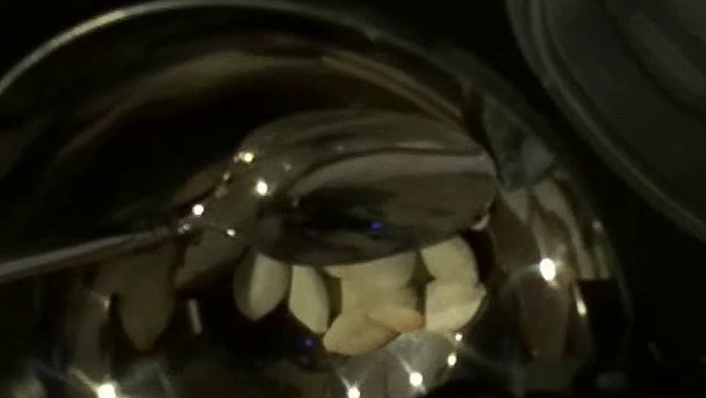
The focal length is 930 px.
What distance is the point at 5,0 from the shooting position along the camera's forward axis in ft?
1.325

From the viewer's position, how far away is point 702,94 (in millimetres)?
346

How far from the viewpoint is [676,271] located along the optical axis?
396 mm

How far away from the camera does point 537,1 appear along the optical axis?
260 millimetres
